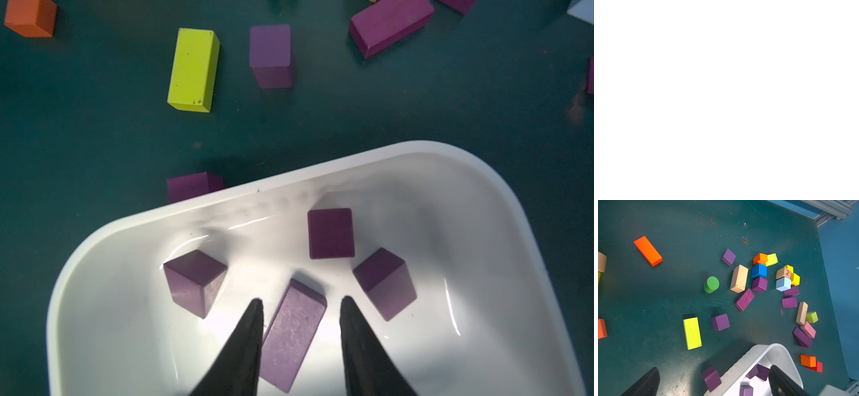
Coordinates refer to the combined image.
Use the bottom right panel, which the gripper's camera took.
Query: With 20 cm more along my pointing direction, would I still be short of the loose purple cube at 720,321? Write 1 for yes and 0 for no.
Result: 0
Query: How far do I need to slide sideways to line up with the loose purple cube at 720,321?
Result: 1.5 cm right
